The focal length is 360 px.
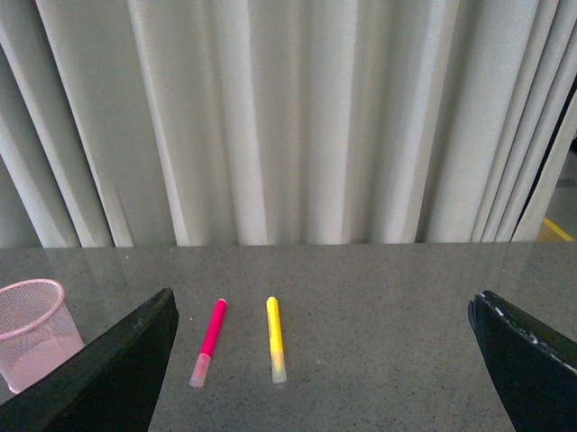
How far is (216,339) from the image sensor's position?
461 mm

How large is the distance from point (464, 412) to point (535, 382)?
1.188 feet

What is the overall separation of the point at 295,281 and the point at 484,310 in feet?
1.592

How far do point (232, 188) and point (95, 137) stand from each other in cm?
23.2

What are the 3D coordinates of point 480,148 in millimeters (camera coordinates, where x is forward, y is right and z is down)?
(555, 299, -112)

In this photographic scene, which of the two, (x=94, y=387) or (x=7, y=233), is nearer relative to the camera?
(x=94, y=387)

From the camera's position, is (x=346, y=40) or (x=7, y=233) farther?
(x=7, y=233)

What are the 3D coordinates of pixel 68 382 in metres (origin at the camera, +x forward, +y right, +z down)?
(0.064, -0.040, 0.029)

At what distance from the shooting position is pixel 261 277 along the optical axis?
1.910 ft

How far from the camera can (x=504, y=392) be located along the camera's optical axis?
0.086 meters

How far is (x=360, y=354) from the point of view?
1.441 feet

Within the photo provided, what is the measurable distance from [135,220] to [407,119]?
506 millimetres

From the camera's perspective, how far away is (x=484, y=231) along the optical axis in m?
0.658

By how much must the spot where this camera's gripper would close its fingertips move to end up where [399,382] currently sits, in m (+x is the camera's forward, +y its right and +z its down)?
(0.303, 0.117, 0.162)

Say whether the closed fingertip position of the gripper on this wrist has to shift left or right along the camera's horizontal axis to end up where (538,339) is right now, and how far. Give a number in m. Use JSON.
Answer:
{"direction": "right", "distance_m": 0.045}

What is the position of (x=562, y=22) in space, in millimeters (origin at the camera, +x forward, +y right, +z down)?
(459, 351, -256)

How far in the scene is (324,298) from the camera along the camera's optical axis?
0.533 meters

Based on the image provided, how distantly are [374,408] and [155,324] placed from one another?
36.0cm

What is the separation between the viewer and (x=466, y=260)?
0.612 m

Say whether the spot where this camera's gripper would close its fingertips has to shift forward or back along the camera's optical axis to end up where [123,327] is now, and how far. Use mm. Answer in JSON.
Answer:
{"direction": "back", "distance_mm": 20}

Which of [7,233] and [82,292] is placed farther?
[7,233]

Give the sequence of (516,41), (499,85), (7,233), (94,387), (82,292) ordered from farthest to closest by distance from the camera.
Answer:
(7,233) → (82,292) → (499,85) → (516,41) → (94,387)

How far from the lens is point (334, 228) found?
2.177 feet

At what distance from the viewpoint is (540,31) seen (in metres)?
0.466

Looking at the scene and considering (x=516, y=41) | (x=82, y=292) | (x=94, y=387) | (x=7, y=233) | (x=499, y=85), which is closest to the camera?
(x=94, y=387)

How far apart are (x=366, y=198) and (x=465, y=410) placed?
39.5 cm

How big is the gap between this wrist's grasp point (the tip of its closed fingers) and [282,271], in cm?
50.1
